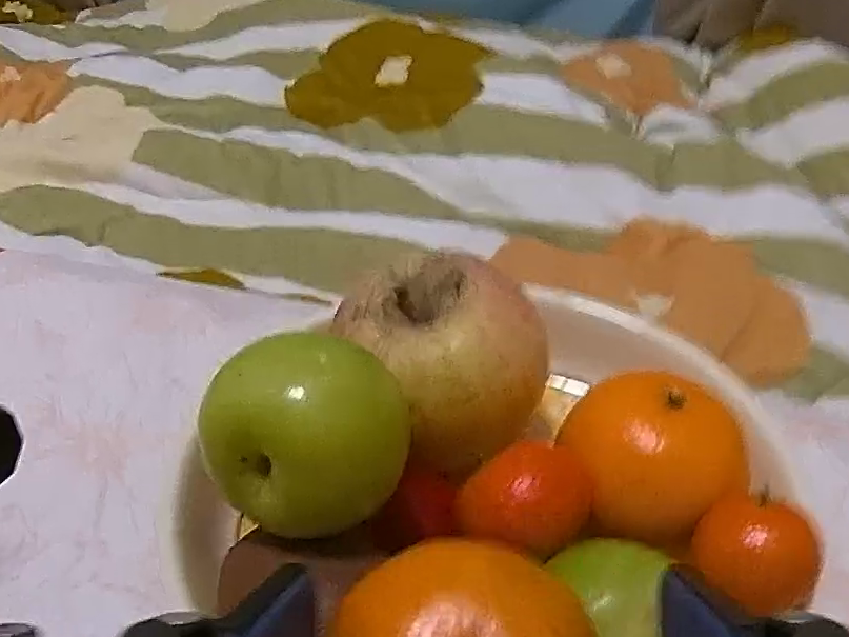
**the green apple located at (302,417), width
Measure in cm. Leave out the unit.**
5.5

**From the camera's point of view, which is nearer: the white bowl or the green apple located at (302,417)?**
green apple

